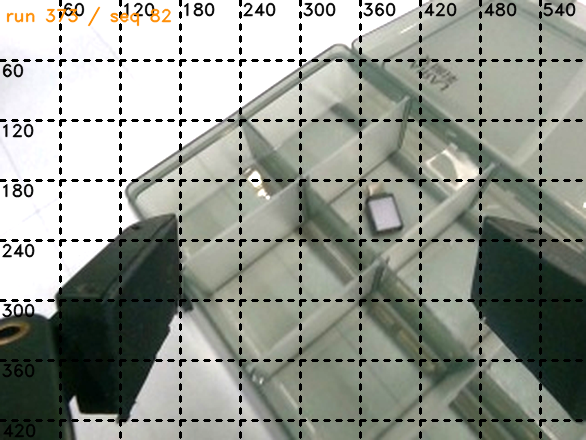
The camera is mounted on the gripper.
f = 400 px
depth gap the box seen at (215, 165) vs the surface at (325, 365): 3.1cm
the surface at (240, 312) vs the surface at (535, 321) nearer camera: The surface at (535, 321)
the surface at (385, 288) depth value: 17.2cm
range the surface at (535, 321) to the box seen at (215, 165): 16.3cm
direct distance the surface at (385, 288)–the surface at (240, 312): 6.9cm
